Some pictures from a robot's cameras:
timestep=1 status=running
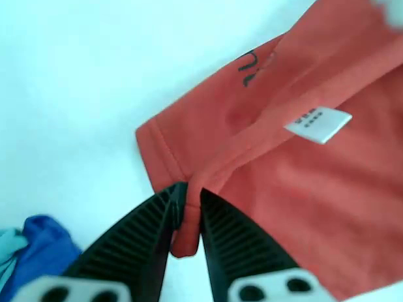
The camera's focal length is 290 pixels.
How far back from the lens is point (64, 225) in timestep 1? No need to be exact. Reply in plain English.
Close to 240 millimeters.

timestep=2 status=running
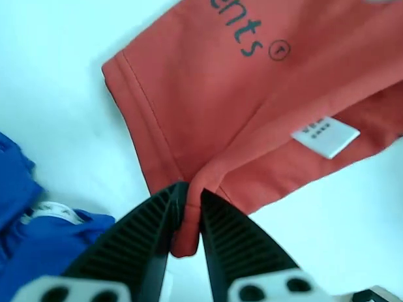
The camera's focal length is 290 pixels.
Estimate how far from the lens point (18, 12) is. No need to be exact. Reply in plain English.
203 millimeters from the camera.

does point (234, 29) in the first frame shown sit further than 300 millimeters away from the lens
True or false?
False

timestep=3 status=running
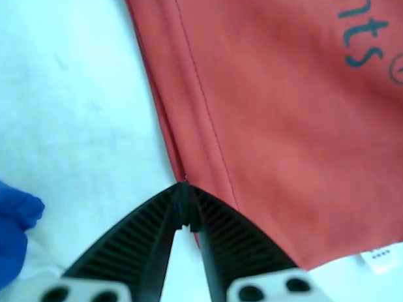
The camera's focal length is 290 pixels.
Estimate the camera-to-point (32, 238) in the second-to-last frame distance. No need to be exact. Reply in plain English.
The depth is 203 millimeters.

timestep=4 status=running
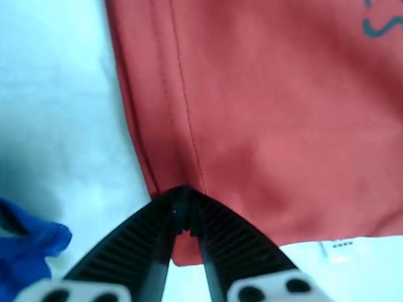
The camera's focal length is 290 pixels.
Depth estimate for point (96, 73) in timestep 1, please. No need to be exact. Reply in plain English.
Somewhere near 213 millimeters.

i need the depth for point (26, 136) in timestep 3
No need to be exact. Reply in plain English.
Maybe 147 millimeters.

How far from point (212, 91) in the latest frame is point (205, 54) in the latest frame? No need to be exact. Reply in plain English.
The distance is about 14 millimeters.

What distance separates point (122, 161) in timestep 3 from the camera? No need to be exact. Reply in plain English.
Roughly 146 millimeters from the viewpoint.

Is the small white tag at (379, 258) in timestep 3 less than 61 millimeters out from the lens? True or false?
False

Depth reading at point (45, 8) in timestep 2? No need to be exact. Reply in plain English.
201 millimeters, roughly.

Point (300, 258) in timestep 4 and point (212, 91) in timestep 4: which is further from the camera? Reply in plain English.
Point (300, 258) in timestep 4 is more distant.

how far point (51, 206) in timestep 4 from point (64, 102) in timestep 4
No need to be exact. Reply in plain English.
I'd say 47 millimeters.

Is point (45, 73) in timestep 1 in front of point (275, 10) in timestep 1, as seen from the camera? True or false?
False

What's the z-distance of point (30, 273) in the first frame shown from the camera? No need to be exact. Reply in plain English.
Maybe 219 millimeters.

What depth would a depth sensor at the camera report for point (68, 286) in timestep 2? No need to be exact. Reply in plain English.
It's about 74 millimeters away.

